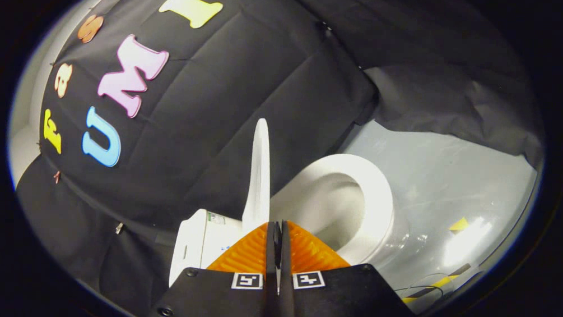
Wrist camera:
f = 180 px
So how far away from us is the spot at pixel (x=143, y=231) in this picture?
Answer: approximately 89.9 centimetres
Is the spot at pixel (x=180, y=246) further away from the camera than the spot at pixel (x=199, y=133)? Reply YES or NO.
Answer: NO
Tell me how far it is between the spot at pixel (x=359, y=278) and the spot at pixel (x=369, y=76).
Answer: approximately 87.8 centimetres
Estimate the camera's range to the spot at pixel (x=359, y=278).
Answer: approximately 6.0 centimetres
How far back from the lens is the spot at pixel (x=391, y=68)?
Answer: approximately 54.6 centimetres
Depth to the spot at pixel (x=369, y=76), please.
Answer: approximately 69.1 centimetres
How much is the distance from the spot at pixel (x=199, y=133) to the spot at pixel (x=180, y=246)?
Answer: approximately 50.6 centimetres
